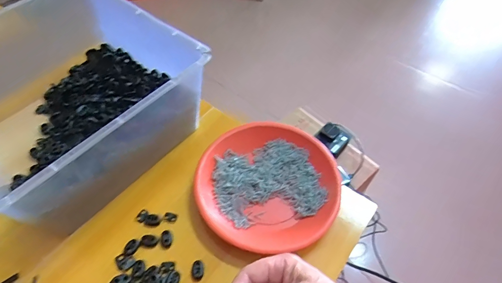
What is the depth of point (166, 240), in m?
0.405
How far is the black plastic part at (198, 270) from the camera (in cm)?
38.8
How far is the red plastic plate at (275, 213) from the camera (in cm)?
44.3
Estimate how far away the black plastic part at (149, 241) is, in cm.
40.7
